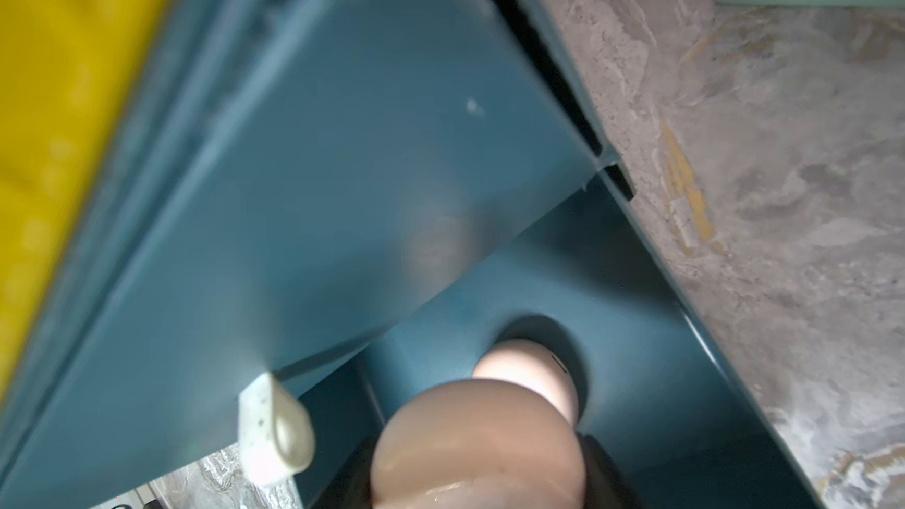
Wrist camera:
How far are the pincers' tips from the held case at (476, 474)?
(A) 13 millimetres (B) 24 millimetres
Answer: B
